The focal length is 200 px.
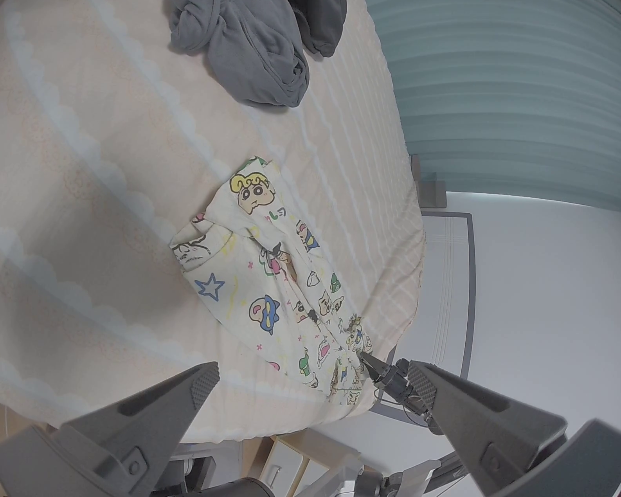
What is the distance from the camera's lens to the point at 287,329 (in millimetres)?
249

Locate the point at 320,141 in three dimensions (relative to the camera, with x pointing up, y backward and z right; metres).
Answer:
(0.176, -0.315, 0.016)

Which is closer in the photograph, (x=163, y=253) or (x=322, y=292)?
(x=163, y=253)

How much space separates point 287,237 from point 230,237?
0.072 m

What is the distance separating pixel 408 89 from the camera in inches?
42.70

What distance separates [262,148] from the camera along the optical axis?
21.7 cm

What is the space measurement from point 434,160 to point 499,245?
0.857m

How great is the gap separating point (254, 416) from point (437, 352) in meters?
1.101

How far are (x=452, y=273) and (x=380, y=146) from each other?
987 millimetres

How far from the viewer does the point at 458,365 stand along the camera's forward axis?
2.704ft

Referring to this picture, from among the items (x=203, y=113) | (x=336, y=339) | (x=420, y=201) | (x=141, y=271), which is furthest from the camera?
(x=420, y=201)

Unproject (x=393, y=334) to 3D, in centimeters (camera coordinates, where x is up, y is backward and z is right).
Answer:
(-36.9, -80.0, 36.2)

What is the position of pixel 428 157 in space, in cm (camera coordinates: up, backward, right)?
(78.2, -149.3, 98.6)

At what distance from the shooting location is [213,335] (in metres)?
0.172

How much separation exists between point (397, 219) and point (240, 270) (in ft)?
2.754

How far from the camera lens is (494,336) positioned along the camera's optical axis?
81.7cm

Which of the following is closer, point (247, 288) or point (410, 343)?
point (247, 288)

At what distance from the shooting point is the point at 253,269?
19.9 centimetres

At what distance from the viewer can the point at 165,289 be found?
13.8 centimetres

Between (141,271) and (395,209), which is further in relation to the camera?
(395,209)

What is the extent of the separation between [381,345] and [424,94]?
1541 millimetres

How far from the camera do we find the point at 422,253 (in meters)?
1.020

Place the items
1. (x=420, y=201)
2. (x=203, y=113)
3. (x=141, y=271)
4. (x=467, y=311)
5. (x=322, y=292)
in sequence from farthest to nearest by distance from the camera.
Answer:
(x=420, y=201) → (x=467, y=311) → (x=322, y=292) → (x=203, y=113) → (x=141, y=271)
